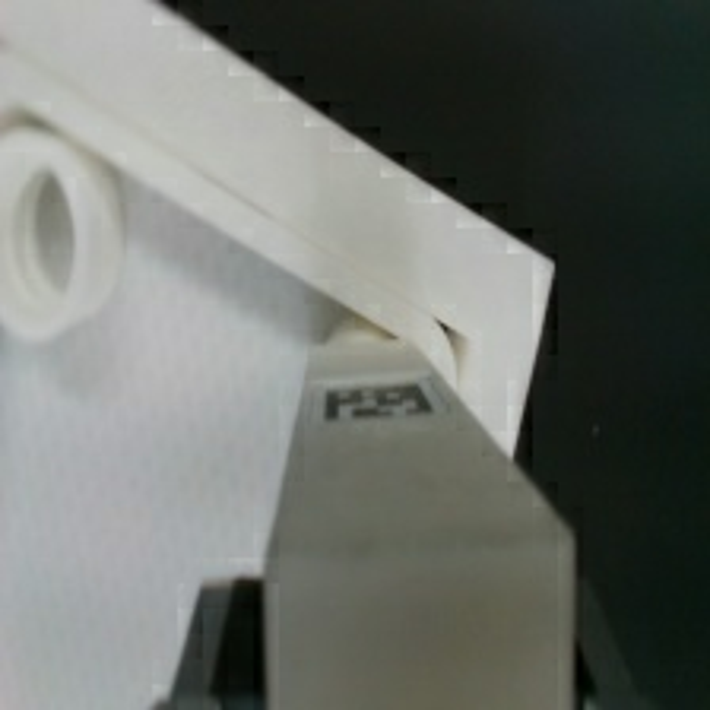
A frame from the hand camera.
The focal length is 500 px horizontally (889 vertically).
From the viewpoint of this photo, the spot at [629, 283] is seven inches away.
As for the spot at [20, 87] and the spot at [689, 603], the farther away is the spot at [689, 603].
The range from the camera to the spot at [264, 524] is seven inches.
